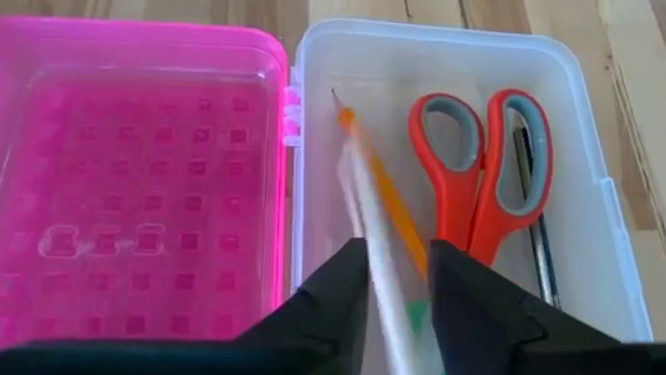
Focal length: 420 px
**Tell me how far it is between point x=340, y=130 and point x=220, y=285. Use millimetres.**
About 91 millimetres, straight-line.

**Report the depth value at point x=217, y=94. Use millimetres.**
Depth: 213 millimetres.

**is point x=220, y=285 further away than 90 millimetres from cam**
Yes.

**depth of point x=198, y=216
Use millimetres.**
190 millimetres or so.

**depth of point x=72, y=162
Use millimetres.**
Its depth is about 197 millimetres.

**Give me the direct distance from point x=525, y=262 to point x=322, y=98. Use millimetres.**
Looks like 128 millimetres.

